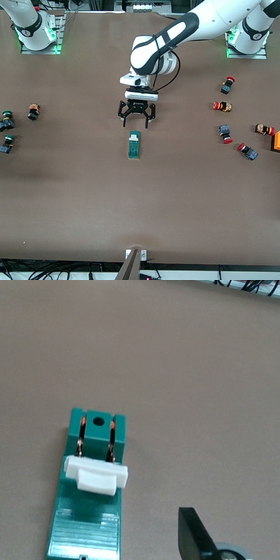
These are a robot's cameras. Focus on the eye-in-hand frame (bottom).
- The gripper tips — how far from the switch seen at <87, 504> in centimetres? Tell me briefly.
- The gap between the jaw tips and the switch seen at <87, 504> is about 2.5 cm.
